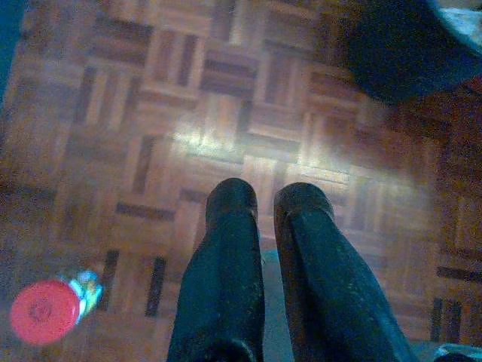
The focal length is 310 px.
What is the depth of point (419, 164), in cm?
72.2
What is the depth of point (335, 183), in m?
0.684
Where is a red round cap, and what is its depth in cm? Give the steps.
Location: (44, 311)
Edge pixels: (24, 289), (64, 335)
Apparent size = √((64 − 24)² + (335 − 289)²) = 61 px
Actual size ≈ 9.7 cm
Depth = focal length × actual size ÷ apparent size = 310 × 9.7 ÷ 61 = 49.3 cm
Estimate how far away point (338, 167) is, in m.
0.689
